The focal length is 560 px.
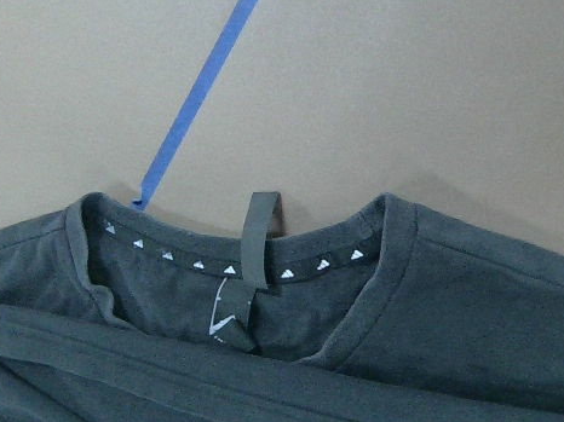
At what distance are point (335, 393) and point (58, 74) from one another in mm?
254

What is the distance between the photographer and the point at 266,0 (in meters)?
0.31

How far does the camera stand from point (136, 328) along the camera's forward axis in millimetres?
331

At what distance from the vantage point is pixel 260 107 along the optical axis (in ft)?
1.02

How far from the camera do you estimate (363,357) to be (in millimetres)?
291

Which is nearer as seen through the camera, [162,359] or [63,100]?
[162,359]

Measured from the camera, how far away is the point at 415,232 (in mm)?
277

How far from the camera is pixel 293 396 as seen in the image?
0.910 ft

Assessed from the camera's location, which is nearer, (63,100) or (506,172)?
(506,172)

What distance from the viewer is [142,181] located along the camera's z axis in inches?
13.28

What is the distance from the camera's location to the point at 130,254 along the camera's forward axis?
337 millimetres

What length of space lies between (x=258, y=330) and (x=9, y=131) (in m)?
0.21

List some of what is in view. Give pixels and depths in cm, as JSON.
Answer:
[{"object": "collar", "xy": [190, 244], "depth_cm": 32.1}]

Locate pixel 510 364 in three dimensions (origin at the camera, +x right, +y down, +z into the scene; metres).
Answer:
(0.111, 0.075, 0.266)

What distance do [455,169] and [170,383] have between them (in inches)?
7.36

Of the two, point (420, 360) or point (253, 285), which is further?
point (253, 285)

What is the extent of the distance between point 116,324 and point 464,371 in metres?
0.20

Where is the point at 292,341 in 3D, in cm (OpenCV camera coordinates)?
(0.6, 7.2, 30.6)
